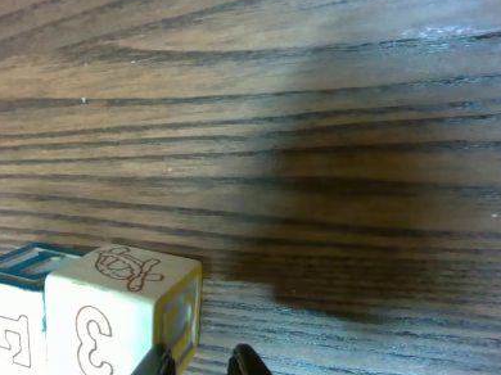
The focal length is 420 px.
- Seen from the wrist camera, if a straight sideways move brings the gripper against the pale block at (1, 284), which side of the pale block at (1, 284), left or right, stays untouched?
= left
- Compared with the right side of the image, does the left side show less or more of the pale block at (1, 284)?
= more
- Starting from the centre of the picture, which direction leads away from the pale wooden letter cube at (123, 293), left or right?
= right
